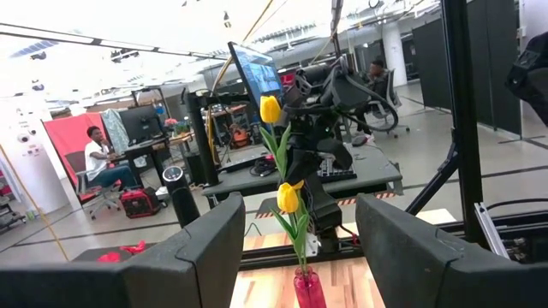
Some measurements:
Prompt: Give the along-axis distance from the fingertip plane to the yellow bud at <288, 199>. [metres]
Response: The axial distance from the jaws to the yellow bud at <288, 199> is 0.290 m.

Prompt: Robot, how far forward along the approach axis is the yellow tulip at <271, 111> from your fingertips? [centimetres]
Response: The gripper's remaining advance to be level with the yellow tulip at <271, 111> is 35.5 cm.

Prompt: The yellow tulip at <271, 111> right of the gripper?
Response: no

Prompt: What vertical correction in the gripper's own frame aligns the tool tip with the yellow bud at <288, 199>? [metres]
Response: For the arm to point straight at the yellow bud at <288, 199>, its up/down shift in the tool frame is 0.157 m down.

